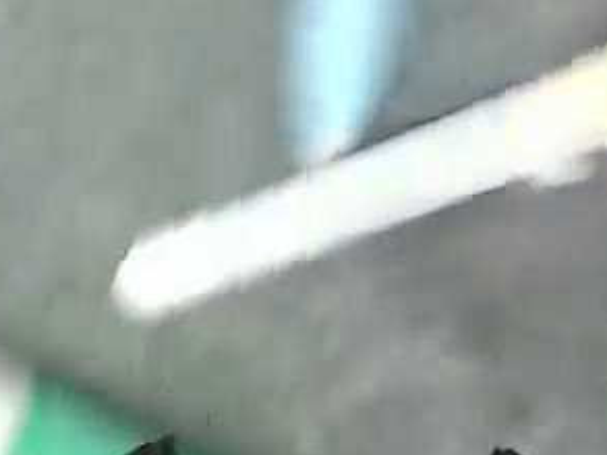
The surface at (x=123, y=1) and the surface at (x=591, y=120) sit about 6.8 cm from each other.
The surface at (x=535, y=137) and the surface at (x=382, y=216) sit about 2.5 cm from each other.
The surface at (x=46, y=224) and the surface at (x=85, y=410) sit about 3.7 cm from each other.
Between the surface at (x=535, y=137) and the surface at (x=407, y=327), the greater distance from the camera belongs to the surface at (x=407, y=327).
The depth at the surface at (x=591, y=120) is 13.7 cm.
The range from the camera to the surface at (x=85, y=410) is 16.7 cm.
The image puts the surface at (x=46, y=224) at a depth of 15.1 cm.
